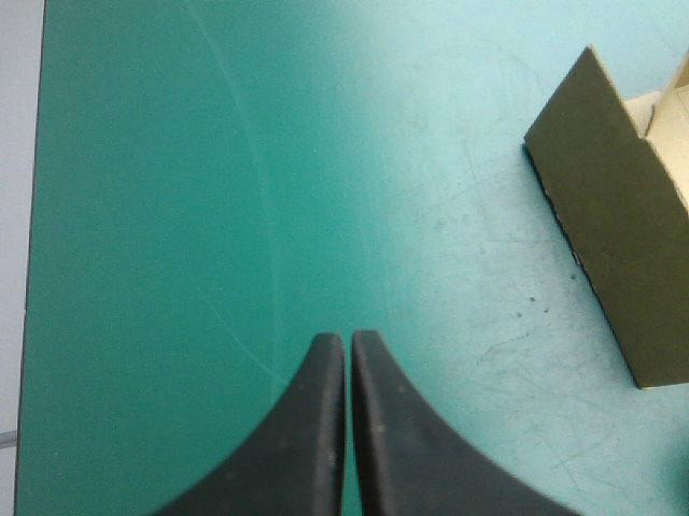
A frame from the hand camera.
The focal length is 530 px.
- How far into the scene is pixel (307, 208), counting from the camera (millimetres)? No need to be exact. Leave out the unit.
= 406
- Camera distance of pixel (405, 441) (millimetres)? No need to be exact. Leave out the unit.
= 74
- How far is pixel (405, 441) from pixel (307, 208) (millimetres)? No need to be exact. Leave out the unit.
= 337
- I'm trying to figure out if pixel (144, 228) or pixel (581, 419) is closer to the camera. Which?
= pixel (581, 419)
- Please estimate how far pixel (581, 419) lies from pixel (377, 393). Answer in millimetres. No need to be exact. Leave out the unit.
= 286
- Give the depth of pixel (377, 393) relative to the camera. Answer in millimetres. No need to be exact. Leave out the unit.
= 88
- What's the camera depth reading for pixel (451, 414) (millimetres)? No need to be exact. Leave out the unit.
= 339
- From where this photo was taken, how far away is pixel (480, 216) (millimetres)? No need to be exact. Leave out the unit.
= 377
